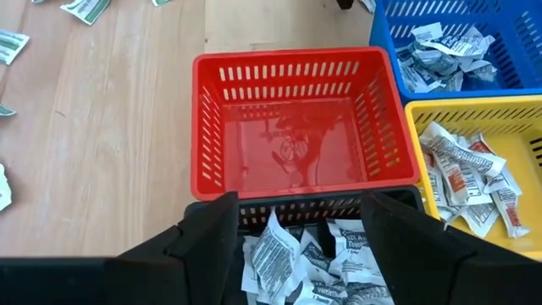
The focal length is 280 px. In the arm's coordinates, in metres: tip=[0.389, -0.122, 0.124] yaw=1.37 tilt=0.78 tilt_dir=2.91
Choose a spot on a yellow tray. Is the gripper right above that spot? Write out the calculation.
Yellow tray: pixel (505, 118)
Spot straight below the gripper: (286, 227)
Offset right in the image ≈ 0.185 m
Offset up in the image ≈ 0.093 m
Image right, in the arm's axes = (cos(yaw), sin(yaw)) = (cos(1.37), sin(1.37)) = (0.199, 0.980)
Image up, in the arm's axes = (-sin(yaw), cos(yaw)) = (-0.980, 0.199)
Move = offset right × image right + offset up × image up = 0.185 × (0.199, 0.980) + 0.093 × (-0.980, 0.199) = (-0.054, 0.200) m
New position = tip + move = (0.389, -0.122) + (-0.054, 0.200) = (0.335, 0.078) m
Length of the move = √((-0.054)² + 0.200²) = 0.207 m
Lined up (within 0.02 m)? 0.207 ≥ 0.02, so no
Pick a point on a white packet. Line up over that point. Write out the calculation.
White packet: pixel (277, 261)
Spot straight below the gripper: (286, 227)
Offset right in the image ≈ -0.004 m
Offset up in the image ≈ -0.018 m
Image right, in the arm's axes = (cos(yaw), sin(yaw)) = (cos(1.37), sin(1.37)) = (0.199, 0.980)
Image up, in the arm's axes = (-sin(yaw), cos(yaw)) = (-0.980, 0.199)
Move = offset right × image right + offset up × image up = -0.004 × (0.199, 0.980) + (-0.018) × (-0.980, 0.199) = (0.017, -0.008) m
New position = tip + move = (0.389, -0.122) + (0.017, -0.008) = (0.406, -0.130) m
Length of the move = √(0.017² + (-0.008)²) = 0.019 m
Lined up before the move (within 0.02 m)? 0.019 < 0.02, so yes
